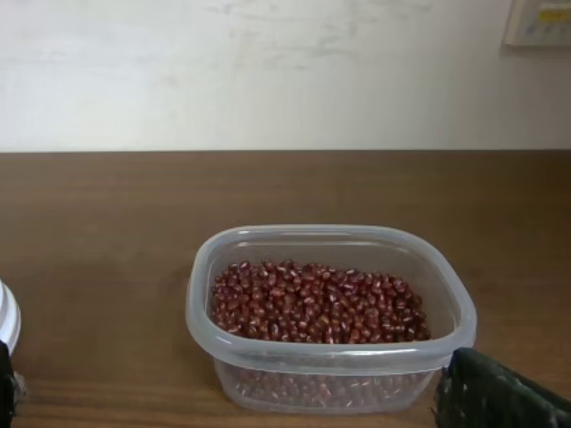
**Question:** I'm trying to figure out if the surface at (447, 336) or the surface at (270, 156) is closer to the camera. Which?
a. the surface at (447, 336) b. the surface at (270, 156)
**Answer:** a

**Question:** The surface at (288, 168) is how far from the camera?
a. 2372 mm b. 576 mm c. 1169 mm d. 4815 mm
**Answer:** b

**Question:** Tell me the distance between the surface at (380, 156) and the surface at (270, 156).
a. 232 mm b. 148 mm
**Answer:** b

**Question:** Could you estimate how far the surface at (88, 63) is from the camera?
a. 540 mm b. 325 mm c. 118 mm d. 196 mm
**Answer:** a

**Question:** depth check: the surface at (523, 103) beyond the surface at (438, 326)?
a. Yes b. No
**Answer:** a

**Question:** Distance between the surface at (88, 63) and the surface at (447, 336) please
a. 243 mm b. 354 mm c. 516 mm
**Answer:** c

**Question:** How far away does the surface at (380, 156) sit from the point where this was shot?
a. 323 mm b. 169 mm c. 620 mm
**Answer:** c

